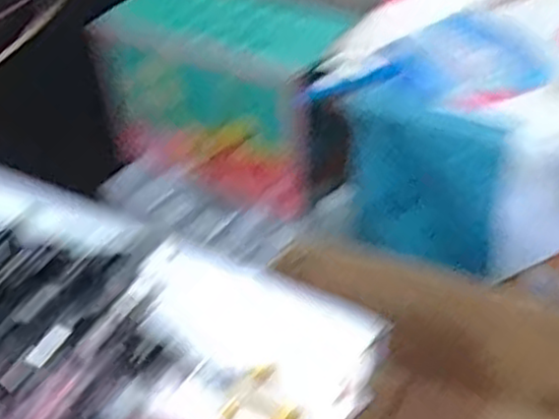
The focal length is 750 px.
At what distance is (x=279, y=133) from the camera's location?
982mm

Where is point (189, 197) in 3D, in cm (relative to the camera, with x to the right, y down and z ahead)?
(-13.3, -1.8, 110.4)

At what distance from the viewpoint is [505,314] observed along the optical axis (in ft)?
2.674

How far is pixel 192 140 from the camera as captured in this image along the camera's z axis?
107.2cm

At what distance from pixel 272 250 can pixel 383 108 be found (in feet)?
1.247

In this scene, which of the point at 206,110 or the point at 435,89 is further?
the point at 206,110

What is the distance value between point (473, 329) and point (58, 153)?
0.662 m

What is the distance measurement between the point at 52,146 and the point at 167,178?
186 mm

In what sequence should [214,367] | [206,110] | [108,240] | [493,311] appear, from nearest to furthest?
[214,367] → [108,240] → [493,311] → [206,110]

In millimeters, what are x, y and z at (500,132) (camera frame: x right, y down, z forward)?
(205, -72, 700)

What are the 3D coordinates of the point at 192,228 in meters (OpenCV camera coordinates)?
(-0.129, 0.028, 1.109)

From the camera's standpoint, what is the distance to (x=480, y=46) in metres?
0.797

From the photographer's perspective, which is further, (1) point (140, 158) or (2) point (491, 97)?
(1) point (140, 158)

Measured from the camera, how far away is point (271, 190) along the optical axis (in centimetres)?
103.7

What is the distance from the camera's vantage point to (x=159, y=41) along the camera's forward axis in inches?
39.69

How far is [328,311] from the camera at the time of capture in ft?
1.861

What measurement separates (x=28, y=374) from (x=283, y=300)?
0.645ft

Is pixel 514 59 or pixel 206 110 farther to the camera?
pixel 206 110

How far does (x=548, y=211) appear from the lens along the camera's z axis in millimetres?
712

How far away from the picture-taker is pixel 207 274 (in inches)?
23.25

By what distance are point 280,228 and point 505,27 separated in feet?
1.337

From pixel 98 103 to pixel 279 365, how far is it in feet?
2.216

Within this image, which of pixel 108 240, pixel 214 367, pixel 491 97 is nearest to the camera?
pixel 214 367
